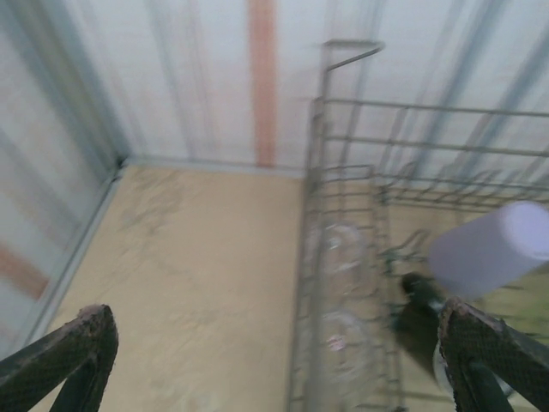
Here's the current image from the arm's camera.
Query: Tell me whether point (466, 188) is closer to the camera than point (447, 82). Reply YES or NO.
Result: NO.
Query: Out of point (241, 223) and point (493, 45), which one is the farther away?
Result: Point (241, 223).
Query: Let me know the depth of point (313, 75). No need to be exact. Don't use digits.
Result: Four hundred sixty-seven millimetres.
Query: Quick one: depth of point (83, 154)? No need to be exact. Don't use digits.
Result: Five hundred sixty-nine millimetres.
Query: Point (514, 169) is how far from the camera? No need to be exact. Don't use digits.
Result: Five hundred forty-one millimetres.
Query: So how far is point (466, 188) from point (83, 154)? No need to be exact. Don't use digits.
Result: Six hundred fifty-four millimetres.
